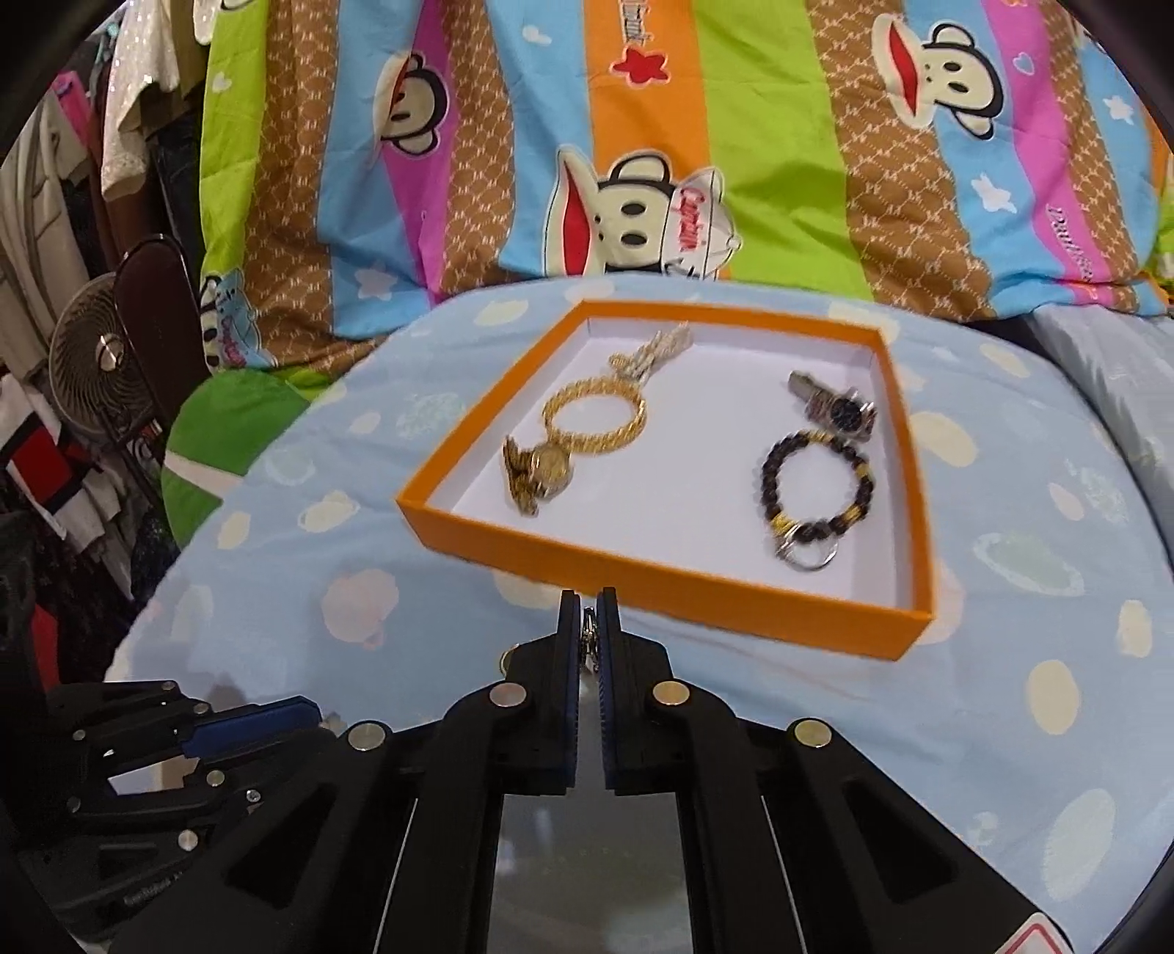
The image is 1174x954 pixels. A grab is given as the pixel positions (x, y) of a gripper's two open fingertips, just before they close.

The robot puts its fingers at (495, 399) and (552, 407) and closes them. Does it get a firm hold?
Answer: Yes

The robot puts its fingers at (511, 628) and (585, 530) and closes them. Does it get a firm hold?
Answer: Yes

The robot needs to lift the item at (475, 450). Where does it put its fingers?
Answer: [[605, 663], [630, 536]]

